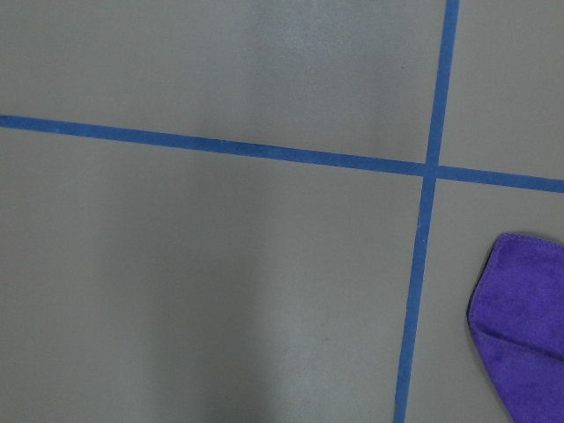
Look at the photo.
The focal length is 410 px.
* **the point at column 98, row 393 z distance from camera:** 318 mm
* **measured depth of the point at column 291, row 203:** 315 mm
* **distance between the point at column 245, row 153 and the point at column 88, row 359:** 202 mm
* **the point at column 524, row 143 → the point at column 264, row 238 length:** 213 mm
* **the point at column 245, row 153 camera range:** 314 mm
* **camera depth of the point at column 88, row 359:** 318 mm
